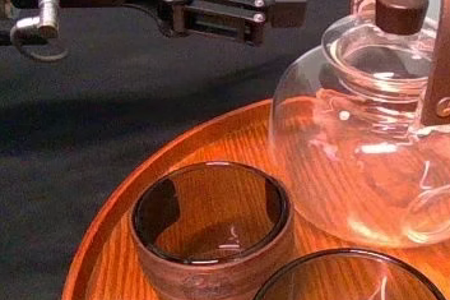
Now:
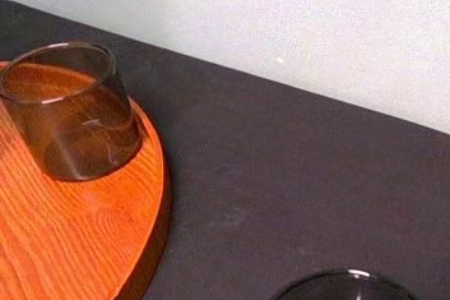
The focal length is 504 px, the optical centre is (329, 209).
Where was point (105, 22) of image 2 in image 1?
out of view
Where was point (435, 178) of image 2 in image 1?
out of view
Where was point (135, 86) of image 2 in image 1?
out of view
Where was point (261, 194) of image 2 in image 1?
out of view
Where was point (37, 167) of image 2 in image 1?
out of view
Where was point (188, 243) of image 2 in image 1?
out of view
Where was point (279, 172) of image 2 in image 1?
out of view
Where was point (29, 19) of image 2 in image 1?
out of view
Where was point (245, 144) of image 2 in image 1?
out of view
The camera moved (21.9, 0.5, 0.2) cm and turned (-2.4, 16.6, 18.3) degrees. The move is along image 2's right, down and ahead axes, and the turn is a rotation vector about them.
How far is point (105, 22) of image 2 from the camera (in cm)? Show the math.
In image 1: out of view, so can't triangulate
Estimated depth ≈ 46.9 cm
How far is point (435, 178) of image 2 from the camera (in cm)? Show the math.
In image 1: out of view, so can't triangulate
Estimated depth ≈ 30.8 cm
